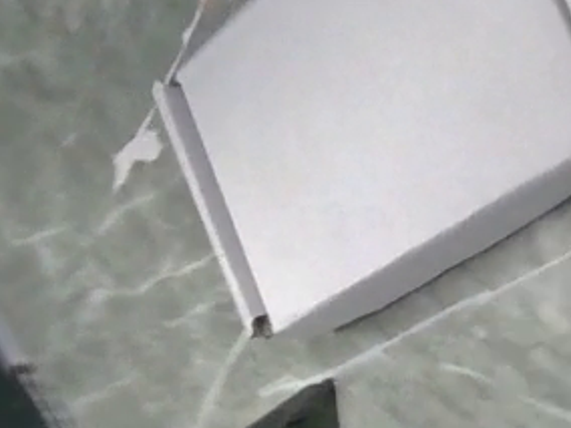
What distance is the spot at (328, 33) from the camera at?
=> ~8.8in
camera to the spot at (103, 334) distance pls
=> ~14.0in
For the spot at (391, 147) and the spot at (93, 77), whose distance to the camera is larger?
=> The spot at (93, 77)
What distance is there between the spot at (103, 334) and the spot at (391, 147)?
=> ~7.2in
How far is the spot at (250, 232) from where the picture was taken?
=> ~9.8in
